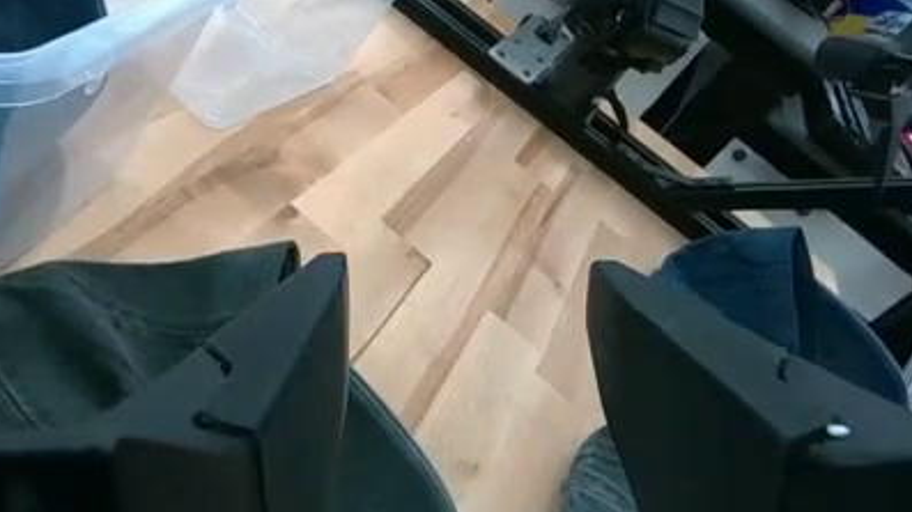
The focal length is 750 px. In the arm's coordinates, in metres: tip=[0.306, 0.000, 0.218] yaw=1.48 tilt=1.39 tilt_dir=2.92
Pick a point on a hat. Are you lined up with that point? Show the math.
Hat: at (40, 357)
Where the gripper would land if lowered straight down: below the image
Gap right in the image ≈ -0.049 m
Gap up in the image ≈ 0.114 m
Image right, in the arm's axes = (cos(yaw), sin(yaw)) = (cos(1.48), sin(1.48)) = (0.091, 0.996)
Image up, in the arm's axes = (-sin(yaw), cos(yaw)) = (-0.996, 0.091)
Move = gap right × image right + gap up × image up = -0.049 × (0.091, 0.996) + 0.114 × (-0.996, 0.091) = (-0.118, -0.038) m
New position = tip + move = (0.306, 0.000) + (-0.118, -0.038) = (0.188, -0.038) m
Distance to move = √((-0.118)² + (-0.038)²) = 0.124 m
Lined up (within 0.02 m)? 0.124 ≥ 0.02, so no
